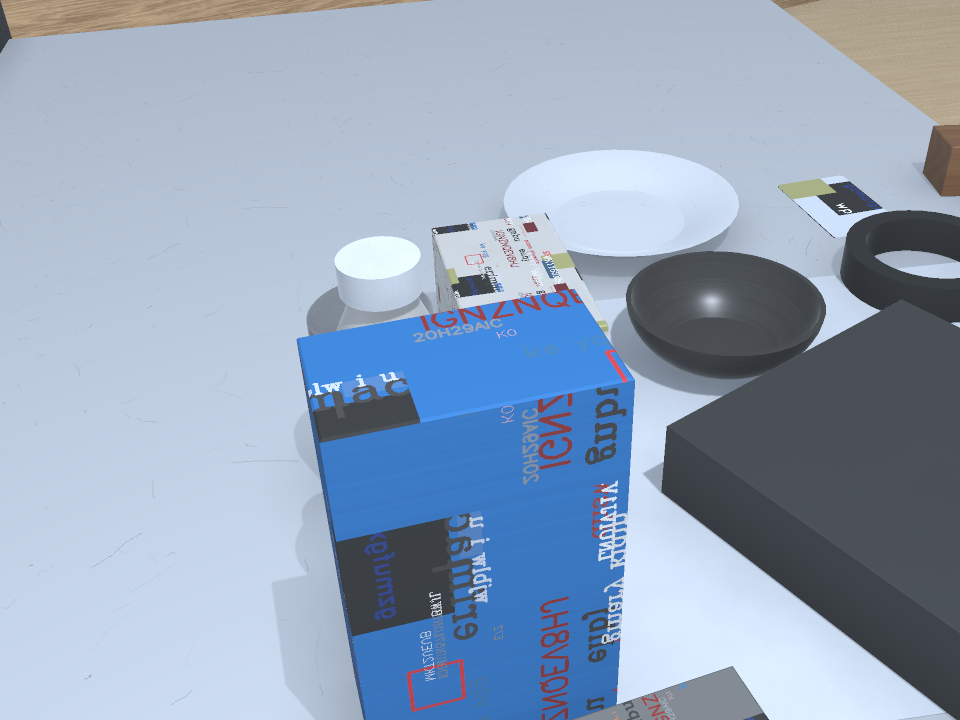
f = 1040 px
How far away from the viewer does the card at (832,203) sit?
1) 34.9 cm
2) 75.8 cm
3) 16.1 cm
2)
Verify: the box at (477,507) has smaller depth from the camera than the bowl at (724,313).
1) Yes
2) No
1)
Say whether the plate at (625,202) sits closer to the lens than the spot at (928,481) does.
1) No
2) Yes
1)
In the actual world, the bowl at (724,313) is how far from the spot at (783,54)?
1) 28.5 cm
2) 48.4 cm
2)
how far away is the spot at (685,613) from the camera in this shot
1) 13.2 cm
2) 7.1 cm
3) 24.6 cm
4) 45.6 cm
4)
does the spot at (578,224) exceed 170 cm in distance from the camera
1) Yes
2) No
2)
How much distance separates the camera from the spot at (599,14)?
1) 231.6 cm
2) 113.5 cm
2)
